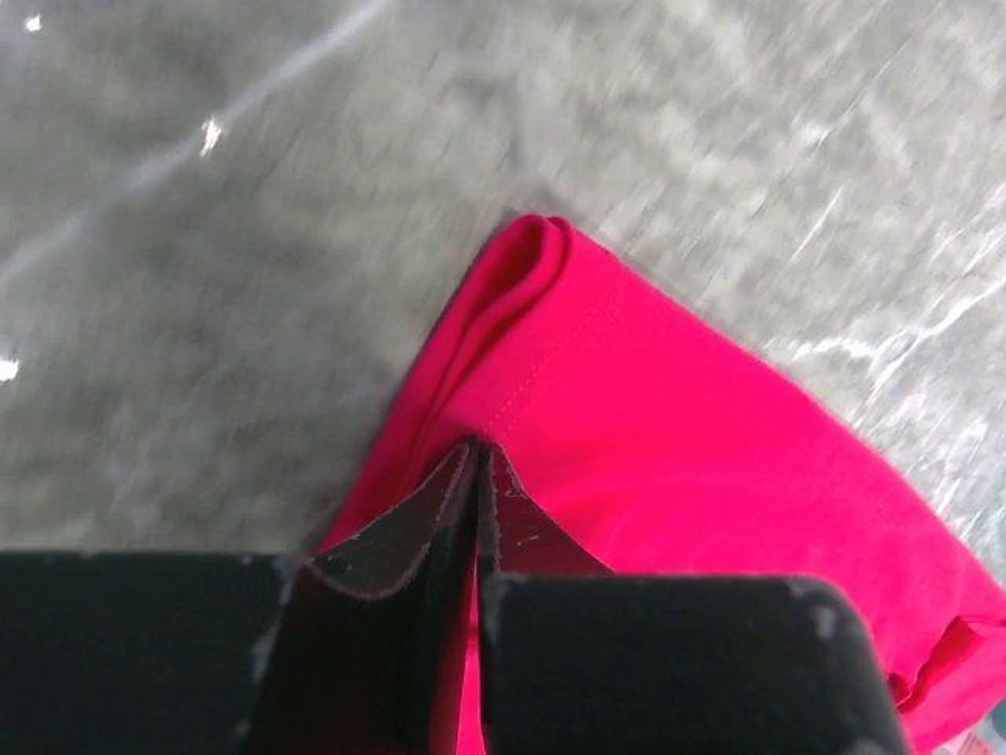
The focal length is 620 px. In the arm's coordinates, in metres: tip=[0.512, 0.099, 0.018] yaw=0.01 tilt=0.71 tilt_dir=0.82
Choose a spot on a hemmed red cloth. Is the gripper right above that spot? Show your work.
Hemmed red cloth: at (679, 456)
Where the gripper would land: (465, 445)
Error right in the image ≈ 0.070 m
Error up in the image ≈ -0.020 m
Image right, in the arm's axes = (cos(yaw), sin(yaw)) = (cos(0.01), sin(0.01)) = (1.000, 0.010)
Image up, in the arm's axes = (-sin(yaw), cos(yaw)) = (-0.010, 1.000)
Move = error right × image right + error up × image up = 0.070 × (1.000, 0.010) + (-0.020) × (-0.010, 1.000) = (0.070, -0.019) m
Target = tip + move = (0.512, 0.099) + (0.070, -0.019) = (0.582, 0.080) m
Length of the move = √(0.070² + (-0.019)²) = 0.073 m
Lined up (within 0.02 m)? 0.073 ≥ 0.02, so no
